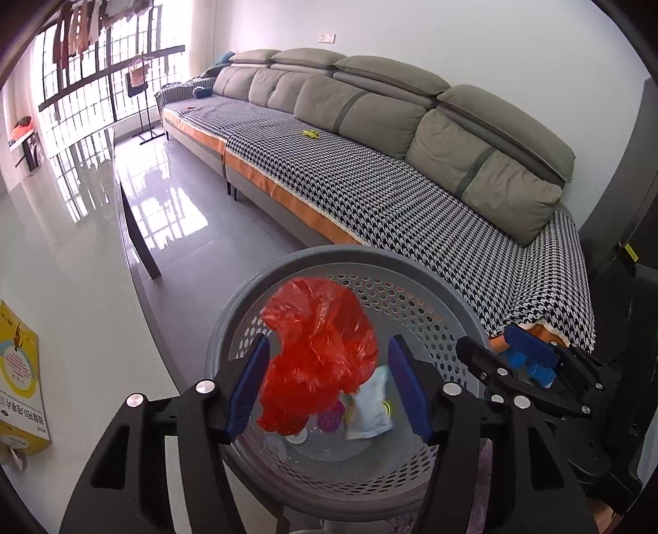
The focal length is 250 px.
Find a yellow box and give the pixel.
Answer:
(18,382)

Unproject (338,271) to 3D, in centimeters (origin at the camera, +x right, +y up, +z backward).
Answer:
(1.0, 0.3, -26.9)

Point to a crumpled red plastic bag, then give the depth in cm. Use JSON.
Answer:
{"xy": [318, 362], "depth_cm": 13.7}

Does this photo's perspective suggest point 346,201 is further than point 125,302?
Yes

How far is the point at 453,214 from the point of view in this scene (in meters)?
0.839

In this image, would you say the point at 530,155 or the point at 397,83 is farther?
the point at 397,83

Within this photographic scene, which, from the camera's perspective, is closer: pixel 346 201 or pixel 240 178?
pixel 346 201

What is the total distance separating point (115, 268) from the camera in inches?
7.03

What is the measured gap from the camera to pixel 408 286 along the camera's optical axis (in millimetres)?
270

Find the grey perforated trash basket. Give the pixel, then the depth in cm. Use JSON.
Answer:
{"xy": [432, 304], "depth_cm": 25.8}

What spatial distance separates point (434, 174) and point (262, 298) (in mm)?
1032

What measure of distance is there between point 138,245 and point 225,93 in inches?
70.90

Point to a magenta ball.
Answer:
[330,415]

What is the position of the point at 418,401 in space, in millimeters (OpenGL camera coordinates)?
(30, -43, -74)

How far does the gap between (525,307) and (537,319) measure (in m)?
0.048

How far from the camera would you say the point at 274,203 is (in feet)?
3.300

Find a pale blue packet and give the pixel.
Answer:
[370, 404]

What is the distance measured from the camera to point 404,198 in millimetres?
838

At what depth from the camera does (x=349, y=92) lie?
1.124m

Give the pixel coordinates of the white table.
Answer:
(69, 287)

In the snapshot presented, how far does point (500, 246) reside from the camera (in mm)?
770

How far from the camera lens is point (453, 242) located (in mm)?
717

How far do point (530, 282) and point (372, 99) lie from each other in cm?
112.2
